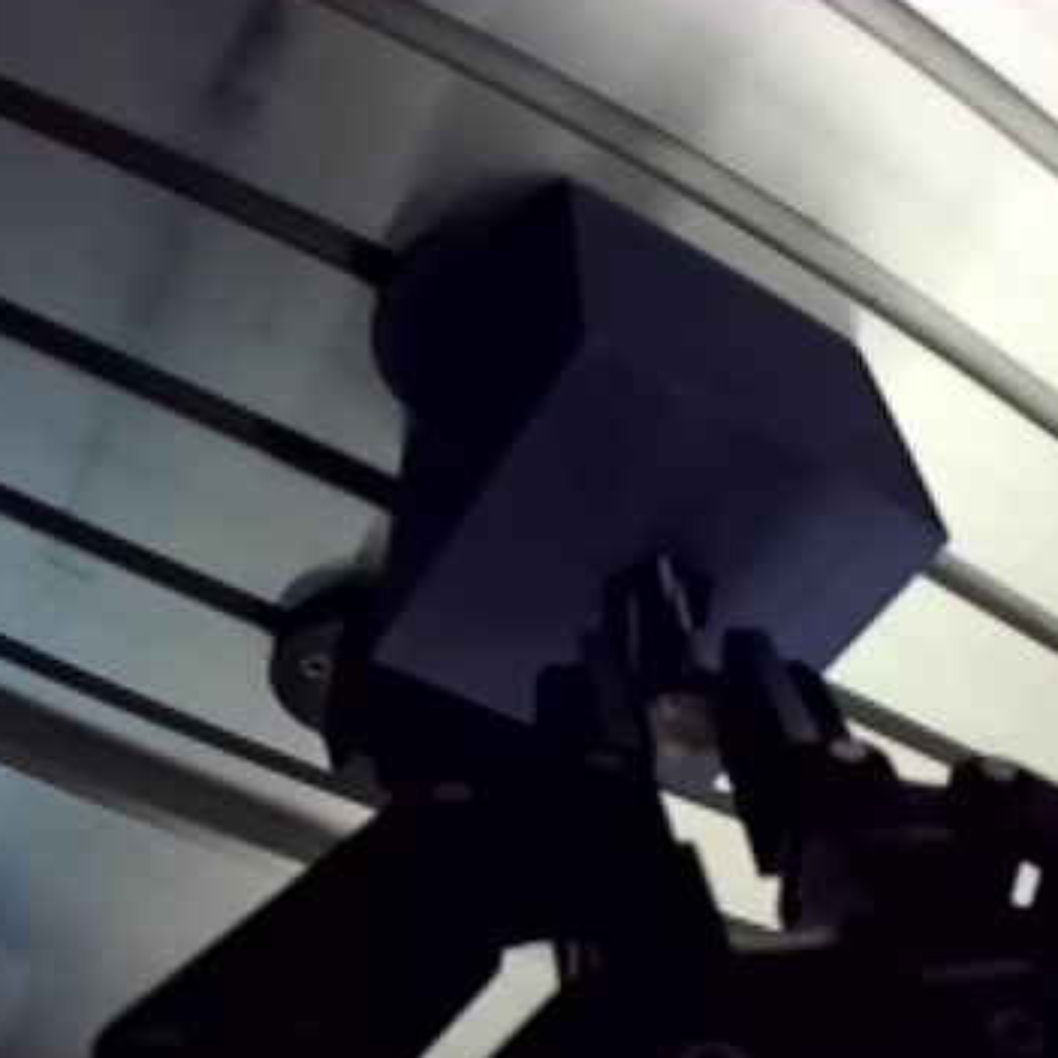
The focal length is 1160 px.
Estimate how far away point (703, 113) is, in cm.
21.3
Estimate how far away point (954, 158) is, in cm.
21.4
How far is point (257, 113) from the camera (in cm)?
21.6
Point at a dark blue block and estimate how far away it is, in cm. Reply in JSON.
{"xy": [655, 420], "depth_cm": 17.6}
